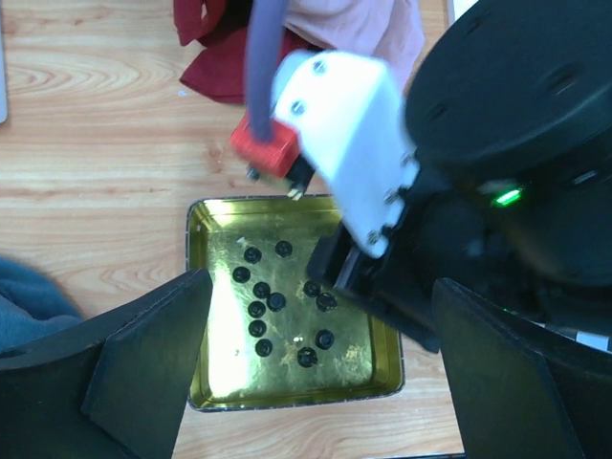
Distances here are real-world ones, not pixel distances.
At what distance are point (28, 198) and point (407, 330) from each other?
370mm

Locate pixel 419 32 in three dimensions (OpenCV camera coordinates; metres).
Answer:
(0.123, -0.213, 0.442)

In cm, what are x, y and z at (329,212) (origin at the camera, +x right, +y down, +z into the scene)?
(2.3, -1.6, 40.2)

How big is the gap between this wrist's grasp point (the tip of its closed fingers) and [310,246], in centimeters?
24.4

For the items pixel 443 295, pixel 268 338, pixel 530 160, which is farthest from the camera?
pixel 268 338

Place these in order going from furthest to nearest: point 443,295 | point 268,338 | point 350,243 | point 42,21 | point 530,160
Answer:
point 42,21, point 268,338, point 350,243, point 443,295, point 530,160

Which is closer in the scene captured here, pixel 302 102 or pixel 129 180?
pixel 302 102

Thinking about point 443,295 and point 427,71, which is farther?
point 443,295

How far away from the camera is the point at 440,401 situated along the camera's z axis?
372mm

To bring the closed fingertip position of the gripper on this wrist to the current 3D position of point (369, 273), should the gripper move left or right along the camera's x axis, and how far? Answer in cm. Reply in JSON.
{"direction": "right", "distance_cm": 2.2}

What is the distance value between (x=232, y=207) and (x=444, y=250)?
0.242m

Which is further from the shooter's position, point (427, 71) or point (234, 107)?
point (234, 107)

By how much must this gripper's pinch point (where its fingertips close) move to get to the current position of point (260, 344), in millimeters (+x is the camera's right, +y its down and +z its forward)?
(-45, 82, 216)

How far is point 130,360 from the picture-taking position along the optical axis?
3.59 inches

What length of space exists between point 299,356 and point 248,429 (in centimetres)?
7.6

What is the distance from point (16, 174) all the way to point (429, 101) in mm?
425

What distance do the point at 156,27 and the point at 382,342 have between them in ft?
1.302

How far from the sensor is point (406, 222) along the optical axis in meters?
0.182

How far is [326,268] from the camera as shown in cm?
18.2

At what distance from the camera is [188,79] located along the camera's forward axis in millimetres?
425

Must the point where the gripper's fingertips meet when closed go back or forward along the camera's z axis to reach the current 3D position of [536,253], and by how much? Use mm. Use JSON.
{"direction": "back", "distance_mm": 55}

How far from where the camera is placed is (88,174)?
0.401 metres

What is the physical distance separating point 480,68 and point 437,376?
0.346 meters

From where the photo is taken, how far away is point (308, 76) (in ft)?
0.481

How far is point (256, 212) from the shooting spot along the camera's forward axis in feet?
1.304

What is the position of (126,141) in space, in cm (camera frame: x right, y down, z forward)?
(-17.6, -8.7, 41.1)

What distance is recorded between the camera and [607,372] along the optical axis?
64 mm
